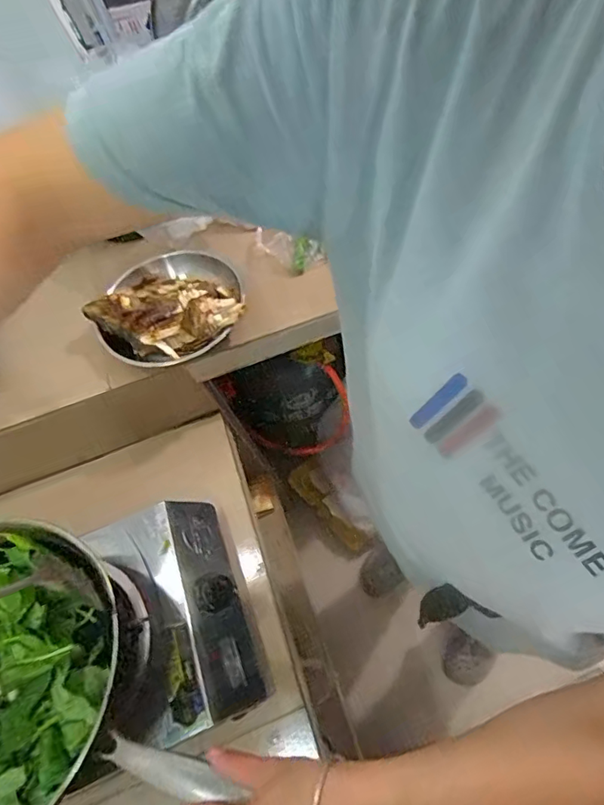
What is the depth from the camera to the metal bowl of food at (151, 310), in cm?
72.4
